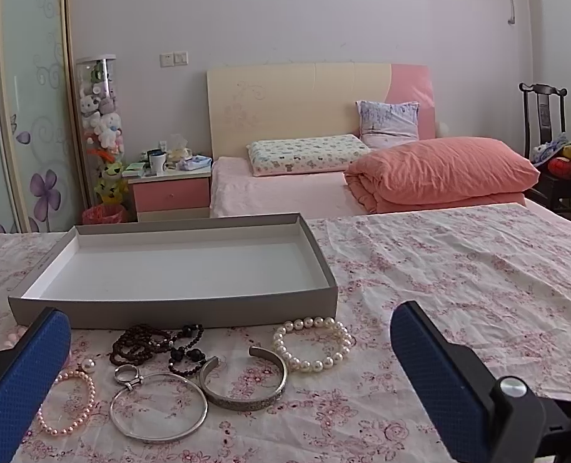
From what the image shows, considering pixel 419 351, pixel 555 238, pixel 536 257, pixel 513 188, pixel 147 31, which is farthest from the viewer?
pixel 147 31

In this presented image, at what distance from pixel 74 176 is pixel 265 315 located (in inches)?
87.82

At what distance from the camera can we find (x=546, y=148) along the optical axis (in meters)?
2.03

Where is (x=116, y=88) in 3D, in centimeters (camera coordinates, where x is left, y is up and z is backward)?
(104.1, 89.0, -212.4)

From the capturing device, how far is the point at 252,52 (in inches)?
86.08

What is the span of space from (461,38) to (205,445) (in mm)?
2932

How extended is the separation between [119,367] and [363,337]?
0.21 meters

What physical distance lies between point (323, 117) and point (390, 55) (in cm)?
66.0

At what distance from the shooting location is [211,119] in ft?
7.29

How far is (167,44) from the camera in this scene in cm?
208.1

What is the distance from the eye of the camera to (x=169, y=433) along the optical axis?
228 millimetres

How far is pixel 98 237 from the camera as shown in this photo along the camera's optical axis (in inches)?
19.71

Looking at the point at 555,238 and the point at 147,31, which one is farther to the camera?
the point at 147,31

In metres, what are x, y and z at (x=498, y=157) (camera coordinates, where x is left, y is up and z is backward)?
(-0.823, 0.257, -1.294)

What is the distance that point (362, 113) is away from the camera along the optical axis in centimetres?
226.3

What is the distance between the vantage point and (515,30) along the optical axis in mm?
2375

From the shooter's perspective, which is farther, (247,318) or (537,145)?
(537,145)

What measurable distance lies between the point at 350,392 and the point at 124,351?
192mm

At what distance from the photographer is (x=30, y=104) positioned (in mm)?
1542

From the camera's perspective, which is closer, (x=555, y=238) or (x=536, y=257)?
(x=536, y=257)

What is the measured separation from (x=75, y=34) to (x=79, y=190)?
1.02 metres

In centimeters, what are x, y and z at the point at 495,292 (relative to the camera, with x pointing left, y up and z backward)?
(-23.2, -7.0, -37.6)

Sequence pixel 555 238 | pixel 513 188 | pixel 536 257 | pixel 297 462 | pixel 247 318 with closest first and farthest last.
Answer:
pixel 297 462 < pixel 247 318 < pixel 536 257 < pixel 555 238 < pixel 513 188
